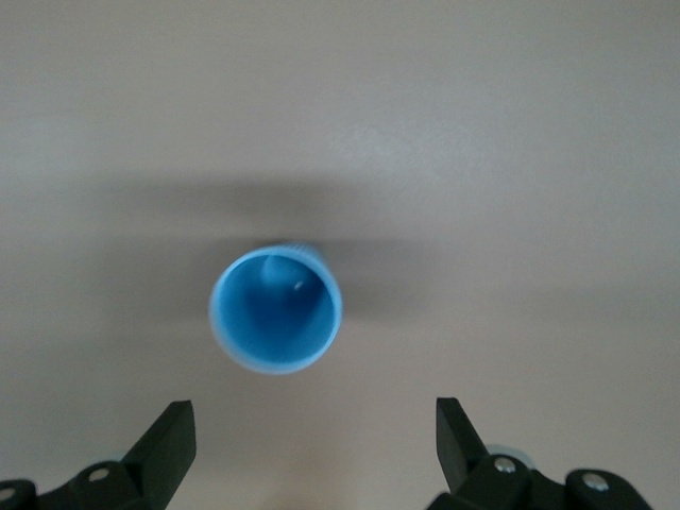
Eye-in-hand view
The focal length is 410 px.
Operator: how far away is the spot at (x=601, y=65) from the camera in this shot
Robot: From where the picture was taken, the spot at (x=601, y=65) is about 33.0 cm away.
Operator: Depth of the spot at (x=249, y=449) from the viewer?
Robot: The spot at (x=249, y=449) lies at roughly 39.9 cm from the camera.
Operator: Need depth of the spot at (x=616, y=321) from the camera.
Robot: The spot at (x=616, y=321) lies at roughly 37.6 cm from the camera.
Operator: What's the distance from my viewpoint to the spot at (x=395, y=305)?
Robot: Looking through the camera, the spot at (x=395, y=305) is about 37.1 cm away.
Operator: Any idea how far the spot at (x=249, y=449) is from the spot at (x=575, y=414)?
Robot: Measured point to point, the spot at (x=249, y=449) and the spot at (x=575, y=414) are 31.9 cm apart.
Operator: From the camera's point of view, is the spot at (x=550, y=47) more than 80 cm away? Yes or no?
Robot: No
